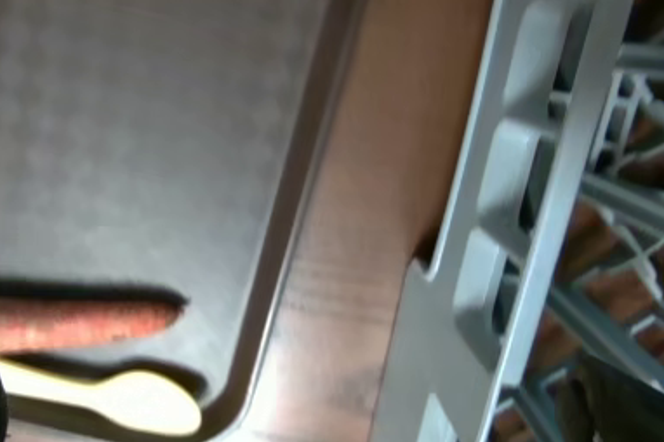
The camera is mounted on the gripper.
Input: Please report the distance between the fingertips and the brown tray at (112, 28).
Output: 0.200 metres.
